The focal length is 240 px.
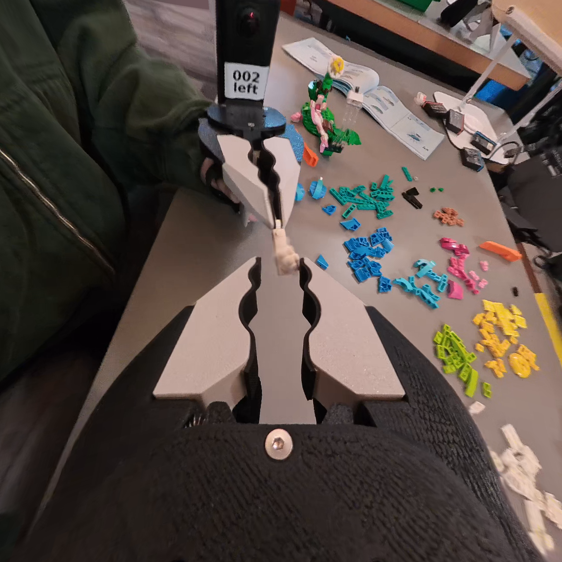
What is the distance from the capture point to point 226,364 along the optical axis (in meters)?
0.072

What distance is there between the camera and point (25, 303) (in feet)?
0.657

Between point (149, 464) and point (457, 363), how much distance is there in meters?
0.354

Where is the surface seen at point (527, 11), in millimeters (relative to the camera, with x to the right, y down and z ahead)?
(467, -510, 447)

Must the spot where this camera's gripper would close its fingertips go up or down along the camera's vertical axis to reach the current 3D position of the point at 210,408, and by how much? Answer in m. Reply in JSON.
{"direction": "down", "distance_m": 0.046}

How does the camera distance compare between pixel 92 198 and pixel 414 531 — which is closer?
pixel 414 531

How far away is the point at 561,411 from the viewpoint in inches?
12.26

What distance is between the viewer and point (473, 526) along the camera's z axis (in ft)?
0.130

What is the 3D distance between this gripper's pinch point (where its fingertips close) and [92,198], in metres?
0.233

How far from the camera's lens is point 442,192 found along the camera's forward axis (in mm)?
444

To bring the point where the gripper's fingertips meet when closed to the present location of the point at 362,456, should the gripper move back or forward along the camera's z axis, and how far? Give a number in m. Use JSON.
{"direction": "back", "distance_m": 0.105}

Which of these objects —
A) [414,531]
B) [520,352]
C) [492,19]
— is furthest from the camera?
[492,19]

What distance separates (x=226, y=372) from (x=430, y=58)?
95.4 centimetres

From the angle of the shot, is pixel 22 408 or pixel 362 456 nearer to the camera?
pixel 362 456

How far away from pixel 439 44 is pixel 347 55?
0.812 ft

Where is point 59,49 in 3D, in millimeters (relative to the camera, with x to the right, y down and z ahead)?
(-221, -232, 236)

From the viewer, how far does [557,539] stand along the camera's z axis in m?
0.244

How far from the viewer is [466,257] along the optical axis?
38.3 centimetres

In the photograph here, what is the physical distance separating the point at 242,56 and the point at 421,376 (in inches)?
10.13

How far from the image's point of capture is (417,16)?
591 mm

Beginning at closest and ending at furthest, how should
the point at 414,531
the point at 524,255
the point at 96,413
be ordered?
the point at 414,531 → the point at 96,413 → the point at 524,255

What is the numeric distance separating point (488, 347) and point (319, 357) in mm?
371

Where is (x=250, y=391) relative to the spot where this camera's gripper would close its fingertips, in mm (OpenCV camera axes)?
(-28, 116, 66)

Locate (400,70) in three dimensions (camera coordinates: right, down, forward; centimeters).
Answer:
(31.3, -55.1, 61.7)

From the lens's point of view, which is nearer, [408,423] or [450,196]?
[408,423]

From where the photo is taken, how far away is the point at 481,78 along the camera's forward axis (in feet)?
1.813

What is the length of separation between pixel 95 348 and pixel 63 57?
32.4 cm
